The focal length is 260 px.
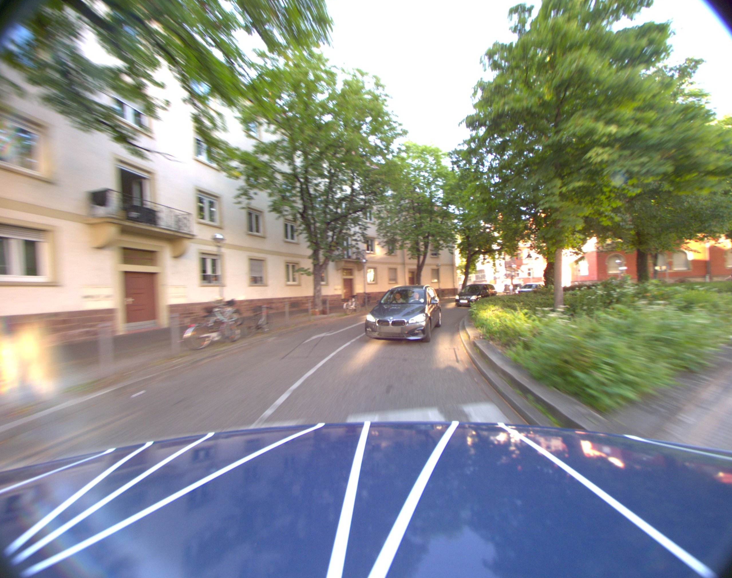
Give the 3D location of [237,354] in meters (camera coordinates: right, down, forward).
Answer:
(-3.60, 1.82, 7.27)

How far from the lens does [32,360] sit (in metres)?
6.55

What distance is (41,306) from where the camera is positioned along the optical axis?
7462 mm

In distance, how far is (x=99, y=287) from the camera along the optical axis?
28.9 ft

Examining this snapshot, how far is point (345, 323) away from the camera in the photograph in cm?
1262

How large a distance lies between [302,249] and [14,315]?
13.6 meters

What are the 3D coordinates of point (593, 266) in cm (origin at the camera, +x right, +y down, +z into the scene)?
(3113, -300, 3559)

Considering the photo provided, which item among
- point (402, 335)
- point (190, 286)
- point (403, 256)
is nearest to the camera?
point (402, 335)

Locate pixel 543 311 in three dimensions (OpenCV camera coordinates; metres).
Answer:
(6.31, 0.79, 9.21)

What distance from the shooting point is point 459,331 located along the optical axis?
879 centimetres

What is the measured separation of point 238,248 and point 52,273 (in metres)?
7.40

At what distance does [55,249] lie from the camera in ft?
25.6

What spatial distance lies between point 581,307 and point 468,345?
12.7ft

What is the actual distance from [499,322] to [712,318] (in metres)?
4.24

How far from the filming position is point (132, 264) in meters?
11.1

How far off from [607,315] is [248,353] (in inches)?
405

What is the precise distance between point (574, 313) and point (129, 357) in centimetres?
1243

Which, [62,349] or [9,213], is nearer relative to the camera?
[9,213]

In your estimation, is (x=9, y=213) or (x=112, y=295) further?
(x=112, y=295)

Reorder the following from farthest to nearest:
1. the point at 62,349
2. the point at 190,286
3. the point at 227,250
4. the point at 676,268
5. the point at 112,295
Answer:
the point at 676,268 → the point at 227,250 → the point at 190,286 → the point at 112,295 → the point at 62,349

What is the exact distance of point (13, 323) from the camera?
690 cm

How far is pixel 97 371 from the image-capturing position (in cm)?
558
